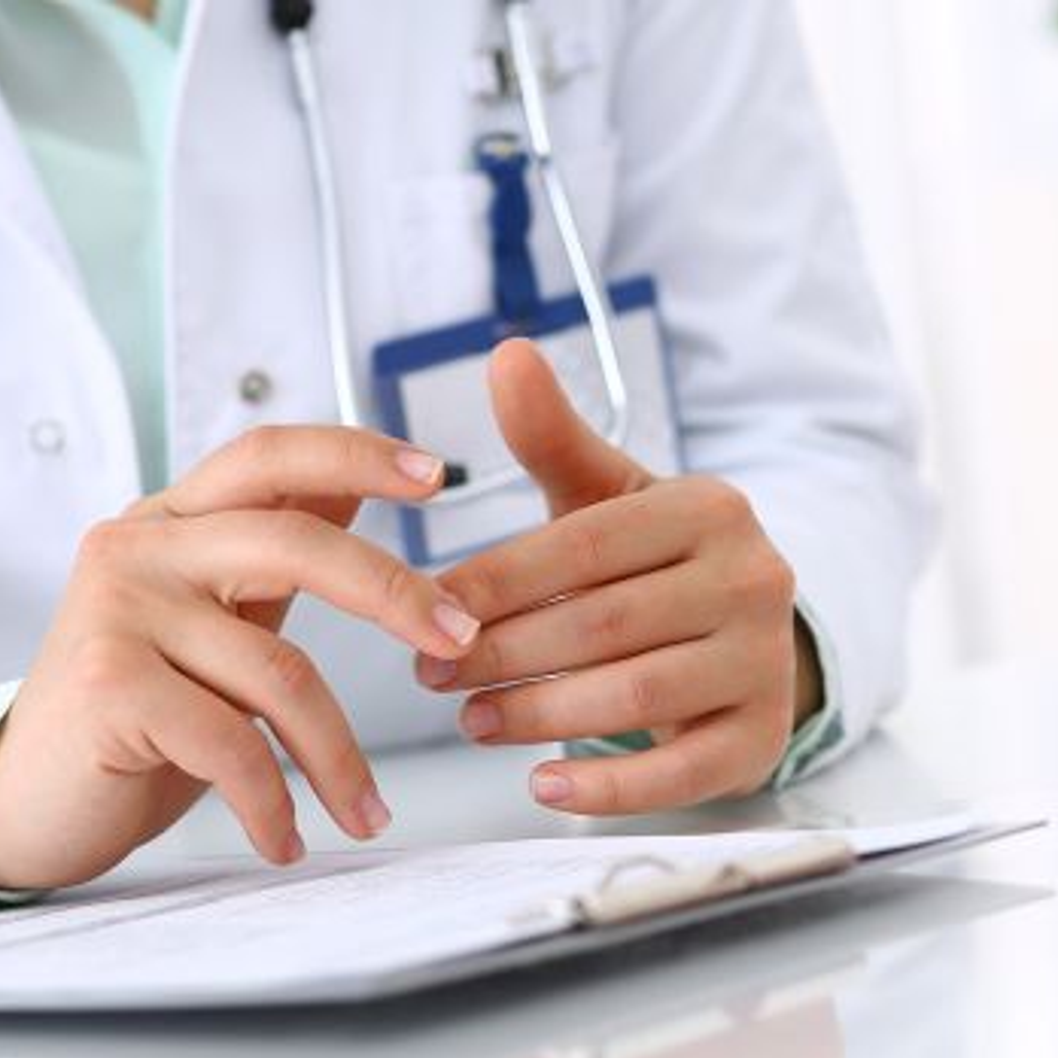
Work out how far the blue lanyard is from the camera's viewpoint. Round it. 1.2 m.
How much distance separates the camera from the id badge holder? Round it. 1.2 m.
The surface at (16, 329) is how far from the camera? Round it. 1.1 m.
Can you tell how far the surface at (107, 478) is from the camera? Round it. 1.1 m.
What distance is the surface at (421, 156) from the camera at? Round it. 1.2 m.
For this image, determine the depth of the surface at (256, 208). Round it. 1.2 m.
